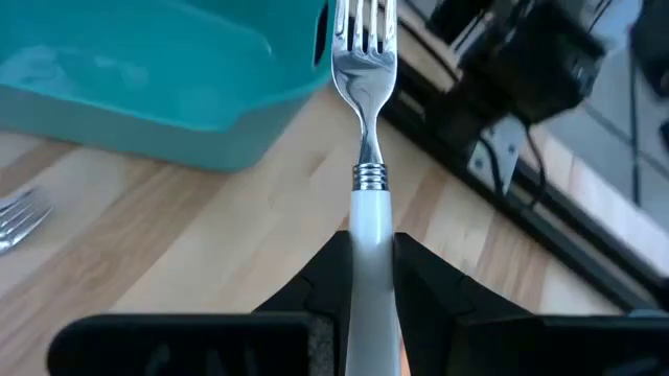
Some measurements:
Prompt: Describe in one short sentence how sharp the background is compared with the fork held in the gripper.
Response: The held fork is fairly sharp, while the background is blurry.

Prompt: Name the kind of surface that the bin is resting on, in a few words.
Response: a striped wooden tabletop

Prompt: Estimate depth: the white-handled fork near (371,157).
Response: 0.102 m

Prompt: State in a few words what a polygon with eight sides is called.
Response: an octagon

Prompt: Report the depth value at the spot at pixel (351,163).
Response: 0.303 m

Prompt: Work out how far the spot at pixel (86,180) is from the camera's viewpoint.
Response: 0.215 m

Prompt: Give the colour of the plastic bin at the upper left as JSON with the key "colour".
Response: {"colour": "teal"}

